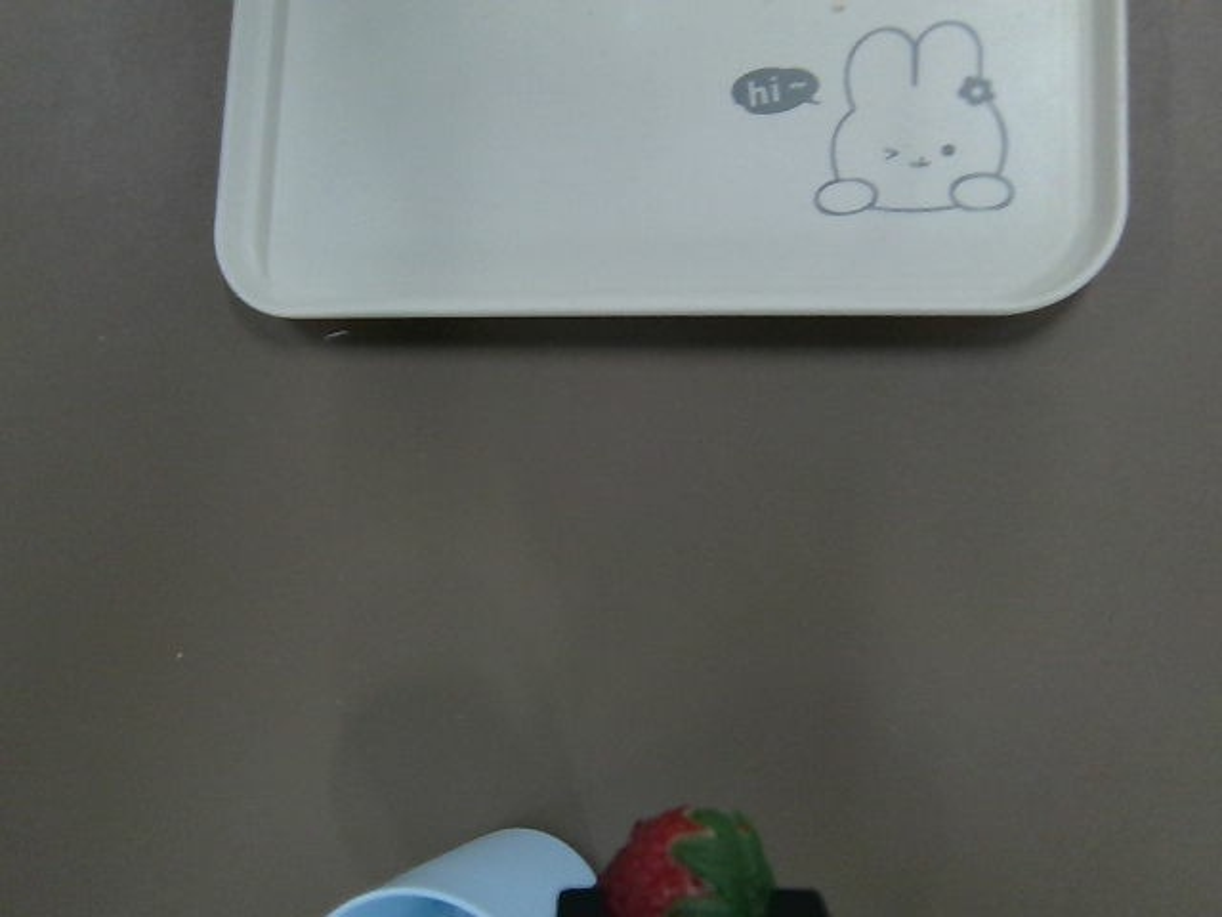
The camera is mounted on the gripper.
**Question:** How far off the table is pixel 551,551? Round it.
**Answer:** About 0 centimeters

